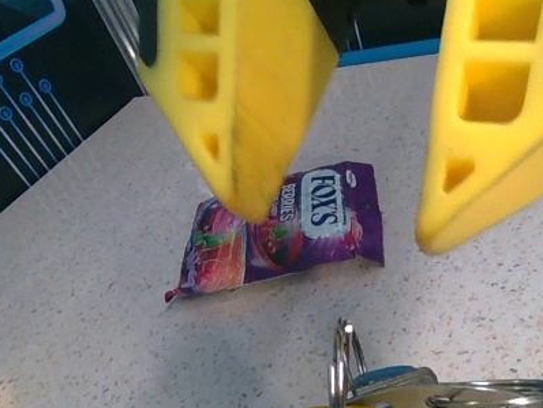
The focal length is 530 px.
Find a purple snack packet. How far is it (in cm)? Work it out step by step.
Pixel: (324, 219)
Edge pixels: (189, 243), (379, 210)
Size in the image = √((379 − 189)² + (243 − 210)²) = 193 px
Real size ≈ 15.1 cm
Distance from the camera = focal length × real size / size in the image = 530 × 15.1 / 193 = 41.5 cm
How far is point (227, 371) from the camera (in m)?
0.344
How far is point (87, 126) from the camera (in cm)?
77.6
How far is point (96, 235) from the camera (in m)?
0.536
